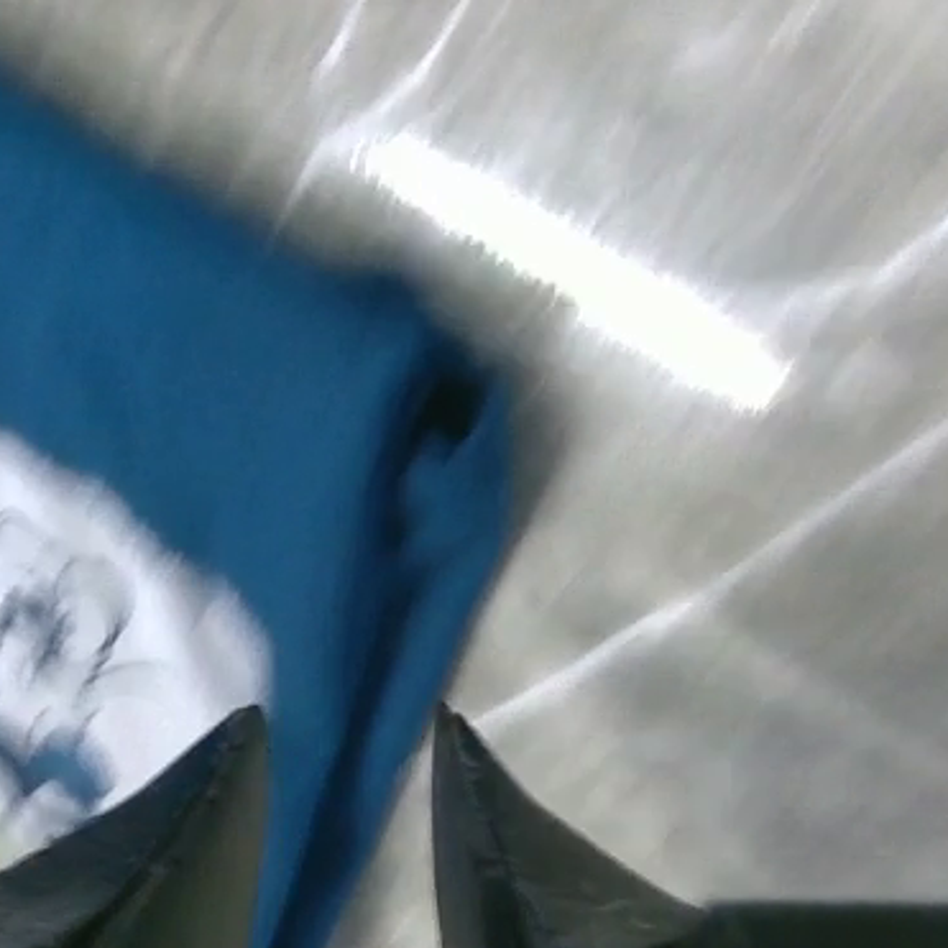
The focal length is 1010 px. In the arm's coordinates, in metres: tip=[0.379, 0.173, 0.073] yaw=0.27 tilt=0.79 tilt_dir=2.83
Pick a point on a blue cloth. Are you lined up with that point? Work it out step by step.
Blue cloth: pixel (272, 407)
Going straight down, the gripper lands at: (559, 596)
Error right in the picture: about -0.055 m
Error up in the picture: about 0.030 m
Picture right, in the arm's axes = (cos(yaw), sin(yaw)) = (cos(0.27), sin(0.27)) = (0.964, 0.267)
Picture up, in the arm's axes = (-sin(yaw), cos(yaw)) = (-0.267, 0.964)
Move = error right * picture right + error up * picture up = -0.055 * (0.964, 0.267) + 0.030 * (-0.267, 0.964) = (-0.061, 0.014) m
Target = tip + move = (0.379, 0.173) + (-0.061, 0.014) = (0.318, 0.187) m
Distance to move = sqrt((-0.061)^2 + 0.014^2) = 0.063 m
Lined up (within 0.02 m)? 0.063 >= 0.02, so no
